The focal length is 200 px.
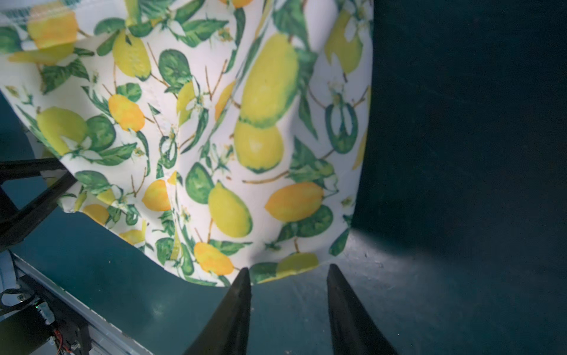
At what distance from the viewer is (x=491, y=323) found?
98 mm

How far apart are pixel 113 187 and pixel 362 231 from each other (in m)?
0.181

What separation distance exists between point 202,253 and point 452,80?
0.134m

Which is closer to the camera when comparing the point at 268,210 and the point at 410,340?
the point at 268,210

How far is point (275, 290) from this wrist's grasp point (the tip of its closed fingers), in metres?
0.065

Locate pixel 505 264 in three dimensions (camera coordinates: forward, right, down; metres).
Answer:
(0.092, 0.103, 0.044)

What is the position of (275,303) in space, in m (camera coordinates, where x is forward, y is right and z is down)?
(0.149, -0.007, 0.098)

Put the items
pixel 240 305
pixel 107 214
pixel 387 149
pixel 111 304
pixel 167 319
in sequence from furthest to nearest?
pixel 111 304, pixel 167 319, pixel 107 214, pixel 387 149, pixel 240 305

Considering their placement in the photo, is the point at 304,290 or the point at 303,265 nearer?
the point at 303,265

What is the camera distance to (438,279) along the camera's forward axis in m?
0.104

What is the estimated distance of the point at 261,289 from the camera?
0.498 ft

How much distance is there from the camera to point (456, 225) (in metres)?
0.097

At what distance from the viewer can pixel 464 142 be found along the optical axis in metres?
0.090

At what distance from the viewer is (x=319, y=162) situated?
0.239 ft

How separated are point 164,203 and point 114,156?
4.8 cm

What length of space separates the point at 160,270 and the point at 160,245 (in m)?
0.064

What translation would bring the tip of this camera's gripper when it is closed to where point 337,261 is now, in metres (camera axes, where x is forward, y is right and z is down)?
(0.029, 0.034, 0.006)

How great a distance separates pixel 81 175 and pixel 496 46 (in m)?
0.245

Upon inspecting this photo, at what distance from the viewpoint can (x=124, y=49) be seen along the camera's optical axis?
12.3 centimetres

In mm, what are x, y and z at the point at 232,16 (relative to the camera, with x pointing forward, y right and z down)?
(100, -27, -70)

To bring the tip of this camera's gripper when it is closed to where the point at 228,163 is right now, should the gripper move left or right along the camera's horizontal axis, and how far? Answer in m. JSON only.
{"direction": "left", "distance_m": 0.020}

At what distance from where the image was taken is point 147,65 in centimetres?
12.5

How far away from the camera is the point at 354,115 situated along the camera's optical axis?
0.075 metres

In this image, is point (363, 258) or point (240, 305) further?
point (363, 258)

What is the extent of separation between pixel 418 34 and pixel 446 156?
5.4 cm

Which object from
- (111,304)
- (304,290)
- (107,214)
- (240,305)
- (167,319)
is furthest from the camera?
(111,304)

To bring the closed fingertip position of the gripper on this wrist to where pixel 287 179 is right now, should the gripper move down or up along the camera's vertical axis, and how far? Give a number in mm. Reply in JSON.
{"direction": "up", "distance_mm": 46}
